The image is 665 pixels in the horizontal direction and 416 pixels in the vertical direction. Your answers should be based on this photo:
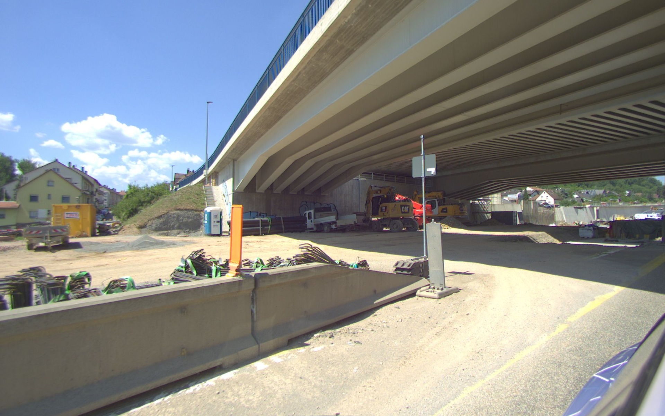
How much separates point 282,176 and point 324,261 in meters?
21.9

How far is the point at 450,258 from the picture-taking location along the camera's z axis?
1072 centimetres

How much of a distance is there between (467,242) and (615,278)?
10.3 m

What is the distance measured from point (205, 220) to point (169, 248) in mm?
10771

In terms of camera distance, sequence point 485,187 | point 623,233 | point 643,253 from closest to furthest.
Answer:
point 643,253 < point 623,233 < point 485,187

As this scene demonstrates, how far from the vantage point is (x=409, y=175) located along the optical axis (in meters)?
50.6

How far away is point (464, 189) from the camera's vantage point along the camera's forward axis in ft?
162

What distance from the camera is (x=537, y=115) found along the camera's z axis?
1597cm

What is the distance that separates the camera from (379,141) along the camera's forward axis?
21.0m

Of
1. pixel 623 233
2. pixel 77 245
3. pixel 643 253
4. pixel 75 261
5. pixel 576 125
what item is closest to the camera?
pixel 643 253

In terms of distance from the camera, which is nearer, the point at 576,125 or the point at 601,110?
the point at 601,110

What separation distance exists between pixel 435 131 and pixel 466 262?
11222 mm

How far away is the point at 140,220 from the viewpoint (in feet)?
101

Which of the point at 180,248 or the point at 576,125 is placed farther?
the point at 576,125

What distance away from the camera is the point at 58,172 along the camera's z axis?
3004 inches

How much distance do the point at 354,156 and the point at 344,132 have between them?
970 centimetres

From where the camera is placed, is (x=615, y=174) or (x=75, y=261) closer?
(x=75, y=261)

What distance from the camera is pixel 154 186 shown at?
69810 millimetres

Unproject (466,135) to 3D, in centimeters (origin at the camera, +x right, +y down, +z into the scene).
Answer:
(799, -384, 1984)

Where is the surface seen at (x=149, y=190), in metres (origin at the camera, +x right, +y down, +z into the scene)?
(-34.69, -2.58, 66.78)

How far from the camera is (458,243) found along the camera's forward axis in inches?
661

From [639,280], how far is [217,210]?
25.9 metres

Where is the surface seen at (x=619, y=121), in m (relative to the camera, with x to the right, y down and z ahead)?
(19.69, -5.34, 23.27)
